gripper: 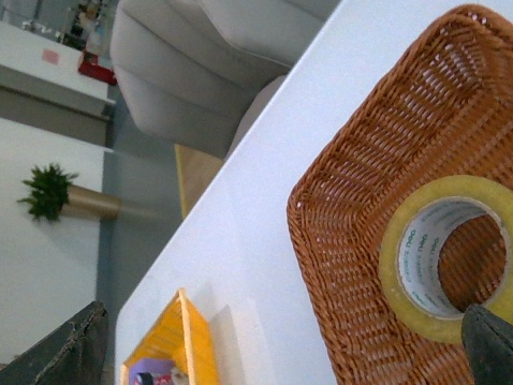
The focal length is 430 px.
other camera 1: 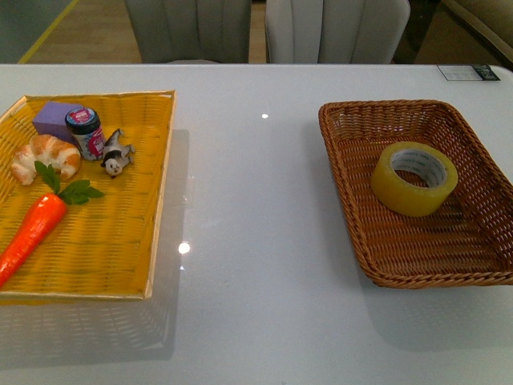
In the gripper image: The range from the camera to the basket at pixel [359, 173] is 412 mm.
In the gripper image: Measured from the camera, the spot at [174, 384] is 627 mm away.
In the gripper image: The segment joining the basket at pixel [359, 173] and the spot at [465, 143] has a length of 97 mm.
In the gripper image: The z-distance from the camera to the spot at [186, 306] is 609 mm.
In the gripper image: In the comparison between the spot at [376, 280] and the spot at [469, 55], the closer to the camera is the spot at [469, 55].
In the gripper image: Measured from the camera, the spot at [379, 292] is 377 mm away.
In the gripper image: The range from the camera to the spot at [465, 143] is 348 mm.
